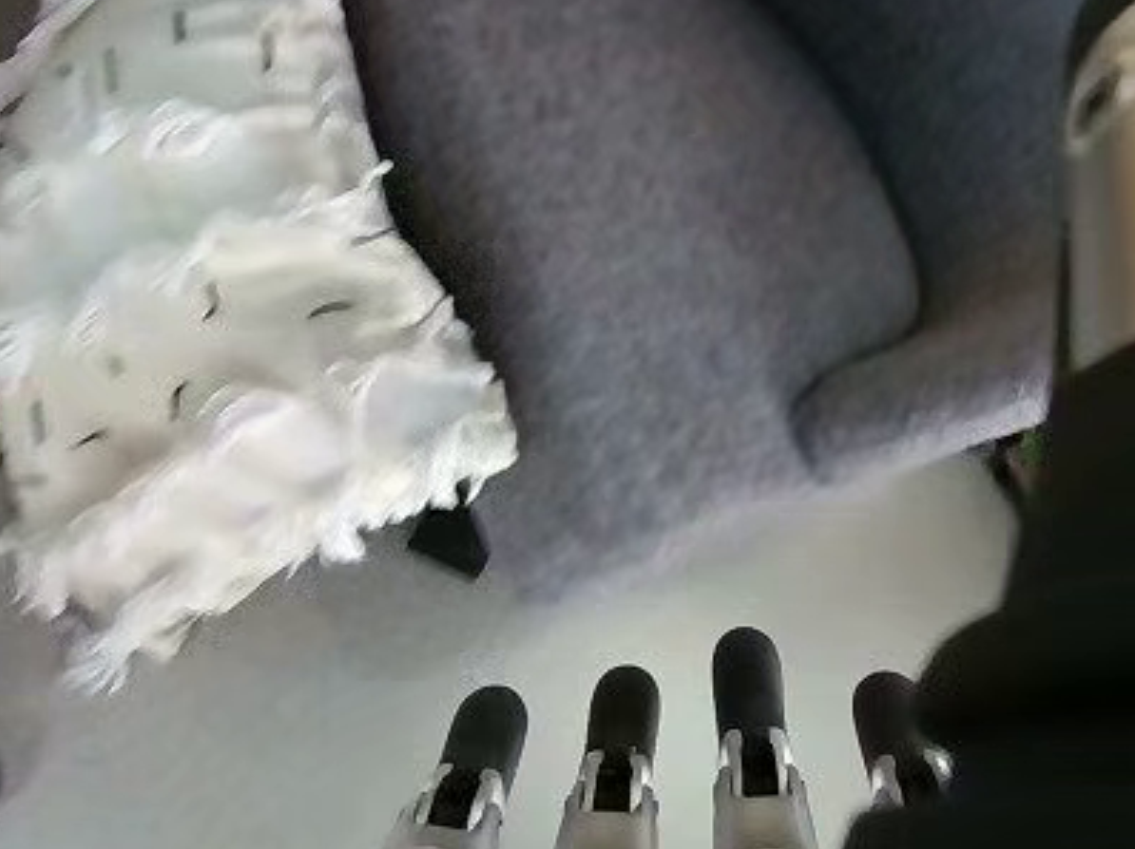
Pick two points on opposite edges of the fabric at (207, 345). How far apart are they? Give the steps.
Actual size ≈ 33.6 cm
Opposite edges: (37, 21), (316, 553)
Apparent size = √((316 - 37)² + (553 - 21)²) = 601 px
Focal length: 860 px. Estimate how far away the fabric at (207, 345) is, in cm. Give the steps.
Distance from the camera = focal length · actual size / apparent size = 860 · 33.6 / 601 = 48.1 cm
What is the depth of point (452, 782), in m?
0.112
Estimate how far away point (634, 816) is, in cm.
10.5
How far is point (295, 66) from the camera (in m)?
0.488
